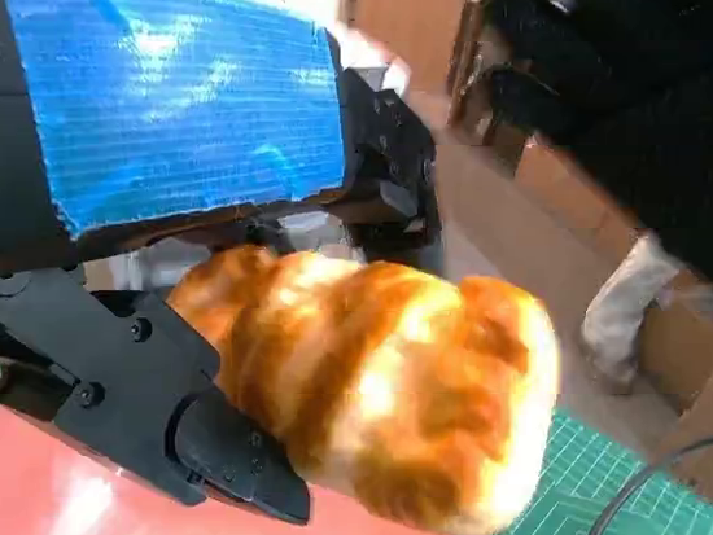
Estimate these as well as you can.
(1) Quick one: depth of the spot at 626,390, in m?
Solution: 1.505 metres
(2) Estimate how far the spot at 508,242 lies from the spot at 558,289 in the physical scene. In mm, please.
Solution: 344 millimetres
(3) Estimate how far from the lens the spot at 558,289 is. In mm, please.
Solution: 1949 millimetres
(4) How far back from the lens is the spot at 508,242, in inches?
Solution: 87.1 inches
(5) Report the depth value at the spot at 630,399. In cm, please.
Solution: 150.4 centimetres
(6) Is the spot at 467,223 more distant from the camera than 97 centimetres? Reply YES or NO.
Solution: YES
